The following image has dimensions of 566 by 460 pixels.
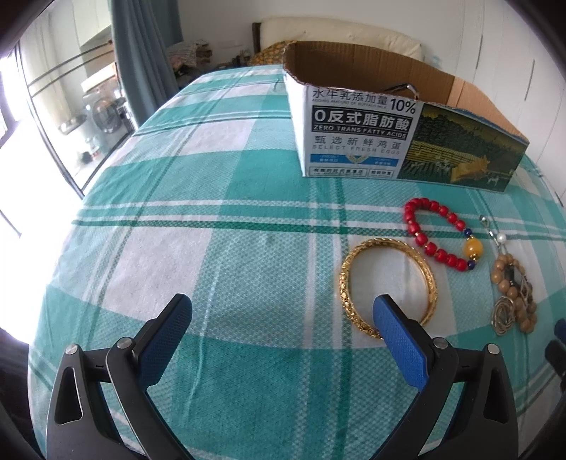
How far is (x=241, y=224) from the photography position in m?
0.152

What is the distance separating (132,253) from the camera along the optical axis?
141mm

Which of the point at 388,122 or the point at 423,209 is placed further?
the point at 423,209

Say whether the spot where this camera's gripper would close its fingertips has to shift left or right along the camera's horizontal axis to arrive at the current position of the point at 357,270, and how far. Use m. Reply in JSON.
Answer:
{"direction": "right", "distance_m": 0.047}

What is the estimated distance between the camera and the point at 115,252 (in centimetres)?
14.1

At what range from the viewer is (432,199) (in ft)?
0.529

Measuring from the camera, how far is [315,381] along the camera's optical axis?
0.092 m

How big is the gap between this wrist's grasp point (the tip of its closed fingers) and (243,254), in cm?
3.3

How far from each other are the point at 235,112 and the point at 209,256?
8.97 inches

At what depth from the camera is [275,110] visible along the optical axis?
26.4 centimetres

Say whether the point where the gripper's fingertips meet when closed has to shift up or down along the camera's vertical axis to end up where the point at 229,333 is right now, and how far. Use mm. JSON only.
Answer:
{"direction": "down", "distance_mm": 19}

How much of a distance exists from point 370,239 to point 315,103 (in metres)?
0.098

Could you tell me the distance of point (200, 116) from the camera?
270 millimetres

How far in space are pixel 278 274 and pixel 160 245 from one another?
0.295 feet

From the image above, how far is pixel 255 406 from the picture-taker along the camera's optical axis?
8.5 cm

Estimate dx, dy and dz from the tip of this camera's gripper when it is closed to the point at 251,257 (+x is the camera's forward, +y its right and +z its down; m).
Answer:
(0.006, -0.018, -0.021)

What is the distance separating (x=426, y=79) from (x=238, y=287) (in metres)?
0.392

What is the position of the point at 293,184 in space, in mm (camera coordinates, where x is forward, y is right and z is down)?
(174, 10, -41)

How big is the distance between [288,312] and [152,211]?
0.140m

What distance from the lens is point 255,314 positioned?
0.378ft

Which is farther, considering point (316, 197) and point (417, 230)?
point (316, 197)

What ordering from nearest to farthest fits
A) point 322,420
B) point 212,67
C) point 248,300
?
point 322,420
point 248,300
point 212,67

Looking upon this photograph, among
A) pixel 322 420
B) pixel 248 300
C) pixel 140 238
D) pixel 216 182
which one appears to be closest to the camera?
pixel 322 420

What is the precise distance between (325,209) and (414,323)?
0.102 m

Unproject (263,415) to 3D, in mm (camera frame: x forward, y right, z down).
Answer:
(82, -9, 91)

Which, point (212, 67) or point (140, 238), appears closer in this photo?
point (140, 238)

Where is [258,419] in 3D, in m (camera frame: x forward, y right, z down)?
(0.080, -0.011, 0.093)
